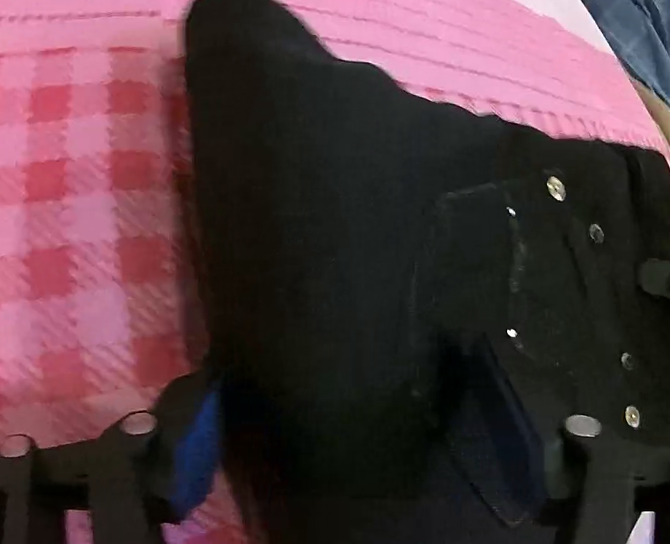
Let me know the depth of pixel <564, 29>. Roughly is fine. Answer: around 38 centimeters
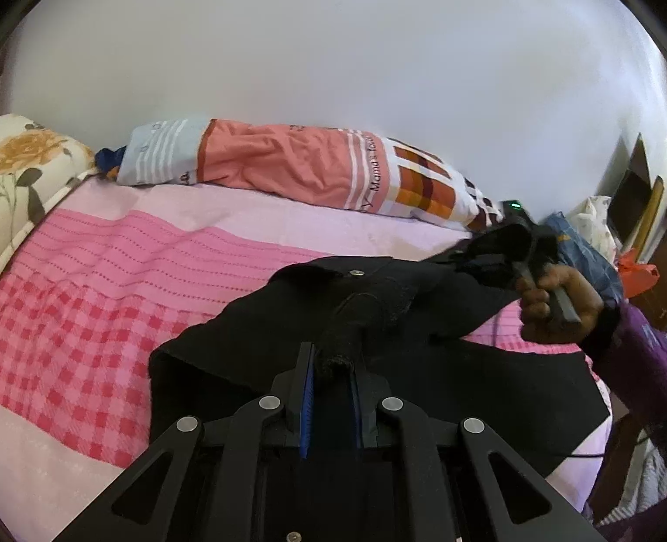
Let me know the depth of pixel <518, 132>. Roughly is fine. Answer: around 60 centimeters
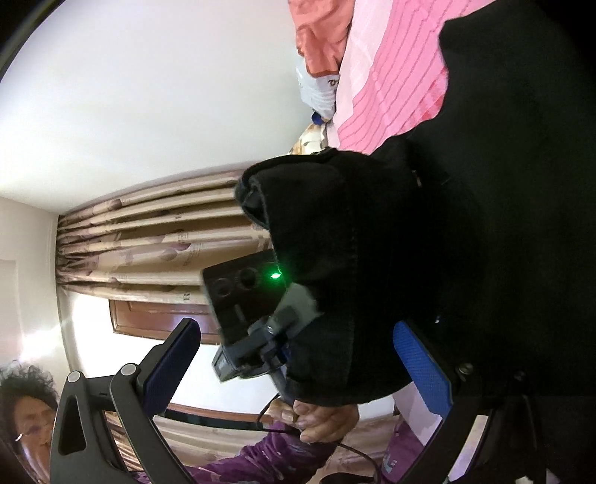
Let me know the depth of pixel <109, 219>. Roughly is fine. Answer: around 112 centimeters
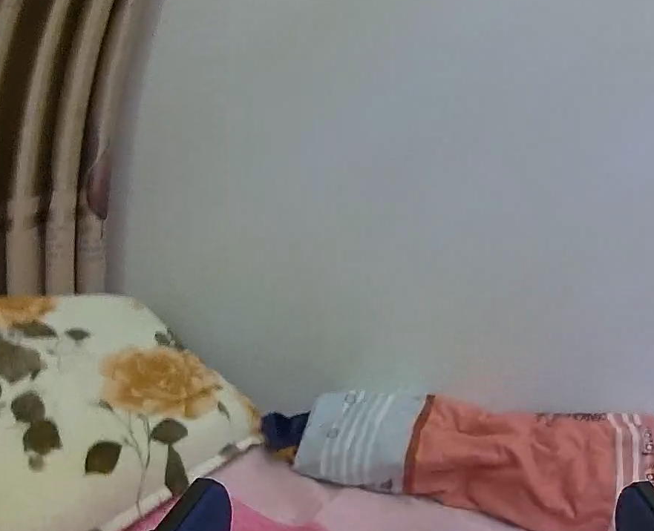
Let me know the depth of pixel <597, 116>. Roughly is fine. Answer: around 54 centimeters
